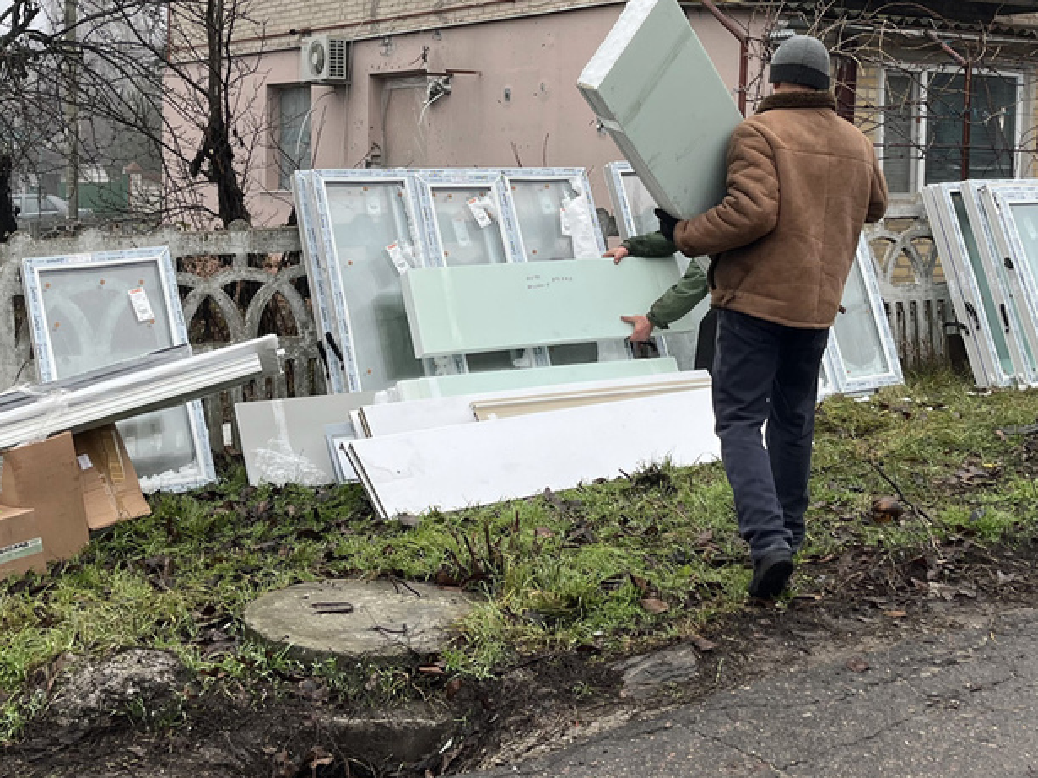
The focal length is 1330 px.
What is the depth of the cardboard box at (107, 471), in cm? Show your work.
Endpoints: (93, 428), (120, 521)
Actual span ≈ 34.1 cm
Apparent span = √((120 − 93)² + (521 − 428)²) = 97 px
Distance from the camera = focal length × actual span / apparent span = 1330 × 34.1 / 97 = 467.6 cm
